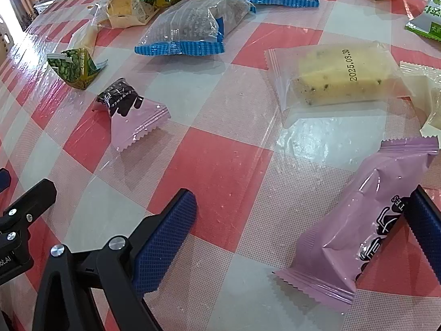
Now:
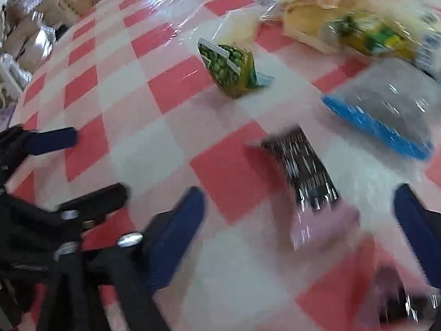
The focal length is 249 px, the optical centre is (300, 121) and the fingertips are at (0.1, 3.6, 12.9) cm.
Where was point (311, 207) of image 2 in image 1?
[121, 116]
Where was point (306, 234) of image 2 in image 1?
[123, 139]
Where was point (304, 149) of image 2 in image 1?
[120, 86]
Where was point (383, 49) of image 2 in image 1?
out of view
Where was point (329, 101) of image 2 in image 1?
[139, 49]
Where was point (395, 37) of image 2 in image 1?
out of view
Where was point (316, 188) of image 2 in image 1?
[125, 103]
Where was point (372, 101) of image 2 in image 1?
[165, 30]
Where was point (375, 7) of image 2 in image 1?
out of view
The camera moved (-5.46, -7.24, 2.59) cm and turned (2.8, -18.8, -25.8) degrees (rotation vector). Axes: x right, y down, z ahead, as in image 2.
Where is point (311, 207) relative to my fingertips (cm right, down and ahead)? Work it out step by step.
Same point in image 1: (121, 116)
Lens distortion: too large to triangulate
Estimated depth ≈ 11.4 cm
Right of the camera ≈ 0.5 cm
Down from the camera ≈ 4.1 cm
Offset = (right, down, depth) - fingertips = (0.5, 4.1, 11.4) - (0.1, 3.6, 12.9) = (0.4, 0.5, -1.5) cm
Between the fingers? yes
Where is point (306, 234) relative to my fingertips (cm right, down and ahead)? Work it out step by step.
Same point in image 1: (123, 139)
Lens distortion: too large to triangulate
Estimated depth ≈ 10.9 cm
Right of the camera ≈ 0.3 cm
Down from the camera ≈ 5.4 cm
Offset = (right, down, depth) - fingertips = (0.3, 5.4, 10.9) - (0.1, 3.6, 12.9) = (0.2, 1.8, -2.0) cm
Between the fingers? maybe
